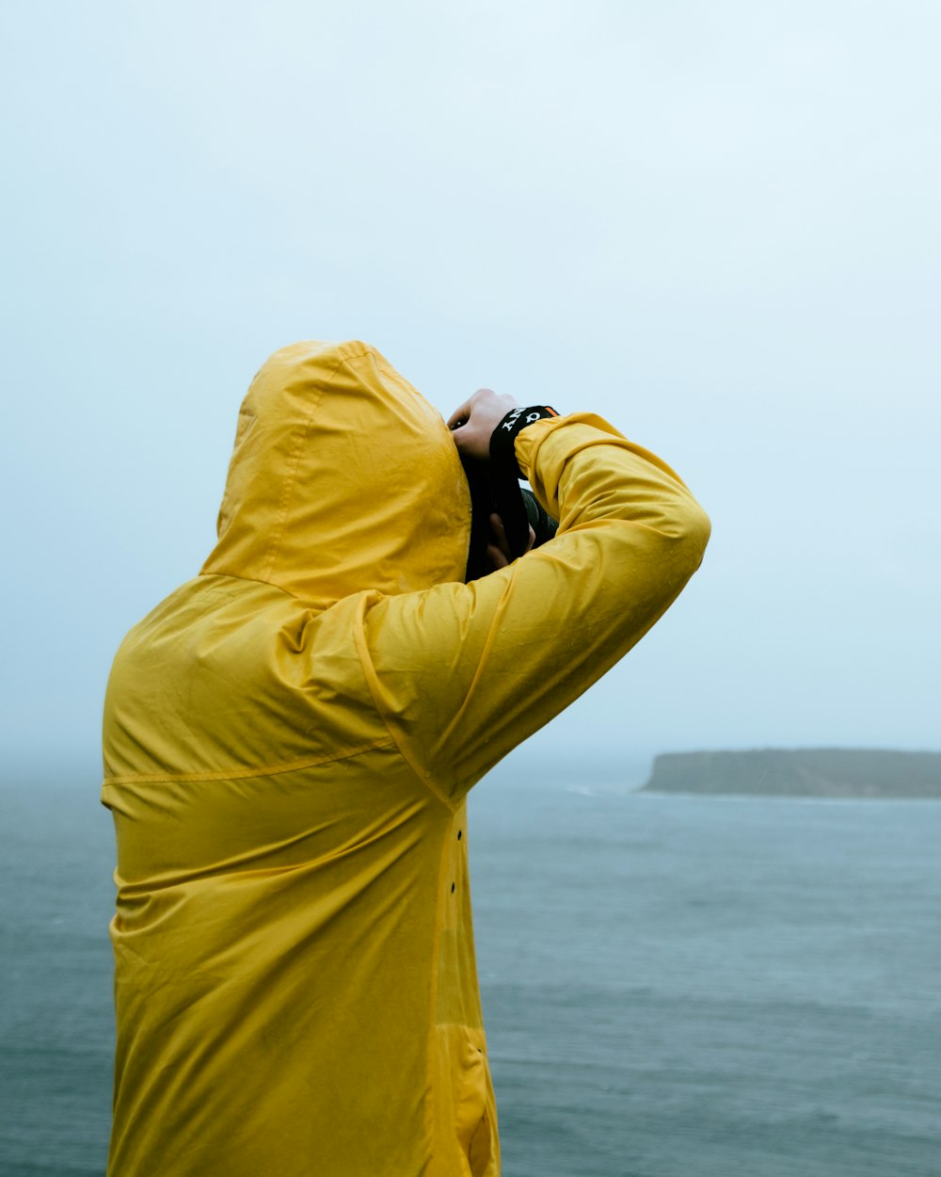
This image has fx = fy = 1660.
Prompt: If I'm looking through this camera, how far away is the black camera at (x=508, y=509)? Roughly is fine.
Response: Depth: 222 cm.

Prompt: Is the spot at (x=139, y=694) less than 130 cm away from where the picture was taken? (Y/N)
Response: N

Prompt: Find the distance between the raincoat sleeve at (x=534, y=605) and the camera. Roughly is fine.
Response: The depth is 185 cm.

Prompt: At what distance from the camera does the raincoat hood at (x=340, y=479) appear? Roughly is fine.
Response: The depth is 201 cm.

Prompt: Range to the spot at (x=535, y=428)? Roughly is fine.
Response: That's 210 cm.

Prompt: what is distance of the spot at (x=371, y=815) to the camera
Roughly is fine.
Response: Around 192 cm.

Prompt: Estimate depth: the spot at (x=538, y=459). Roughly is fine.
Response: About 205 cm.

